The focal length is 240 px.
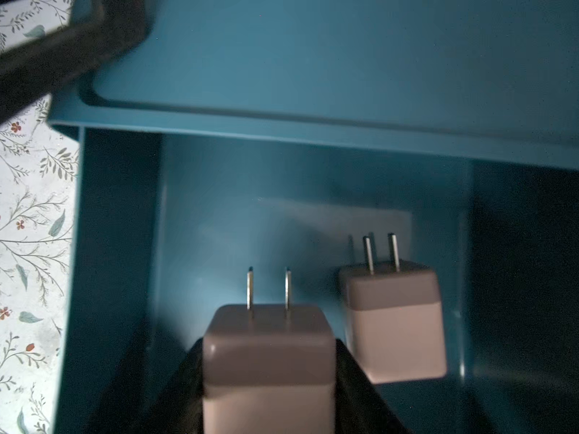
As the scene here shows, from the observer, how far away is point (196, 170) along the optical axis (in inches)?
5.12

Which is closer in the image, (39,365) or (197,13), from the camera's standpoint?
(197,13)

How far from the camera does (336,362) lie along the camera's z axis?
8.6 centimetres

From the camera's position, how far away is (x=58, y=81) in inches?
2.50

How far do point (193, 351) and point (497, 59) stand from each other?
12.7 cm

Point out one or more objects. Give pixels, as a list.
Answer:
- pink plug (269,360)

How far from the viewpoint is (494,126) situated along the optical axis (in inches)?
2.93

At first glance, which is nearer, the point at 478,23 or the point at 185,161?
the point at 478,23

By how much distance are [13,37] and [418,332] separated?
1.863 feet

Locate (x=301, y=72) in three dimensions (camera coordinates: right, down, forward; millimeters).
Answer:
(3, -42, 75)

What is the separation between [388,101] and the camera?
75mm

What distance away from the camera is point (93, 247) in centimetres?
9.5

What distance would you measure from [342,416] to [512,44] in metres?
0.12

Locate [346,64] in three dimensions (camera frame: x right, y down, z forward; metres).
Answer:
(0.017, -0.044, 0.076)

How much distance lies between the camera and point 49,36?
2.38 inches

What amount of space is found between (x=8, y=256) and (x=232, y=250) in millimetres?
361

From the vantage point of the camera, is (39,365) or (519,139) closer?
(519,139)

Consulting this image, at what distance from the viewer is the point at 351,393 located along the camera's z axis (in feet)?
0.24
